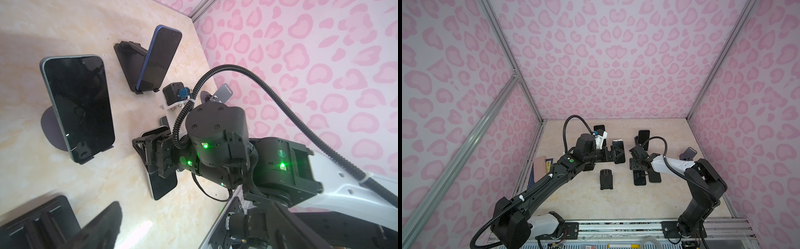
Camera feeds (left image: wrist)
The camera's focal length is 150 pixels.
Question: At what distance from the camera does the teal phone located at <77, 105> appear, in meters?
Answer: 0.201 meters

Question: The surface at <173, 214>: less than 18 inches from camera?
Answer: Yes

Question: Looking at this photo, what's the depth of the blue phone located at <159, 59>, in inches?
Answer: 12.8 inches

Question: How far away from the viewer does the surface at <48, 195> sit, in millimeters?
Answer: 212 millimeters

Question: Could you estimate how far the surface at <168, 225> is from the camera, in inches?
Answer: 13.4 inches

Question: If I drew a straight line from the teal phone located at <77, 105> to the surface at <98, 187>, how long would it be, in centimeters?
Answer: 14.1 centimeters

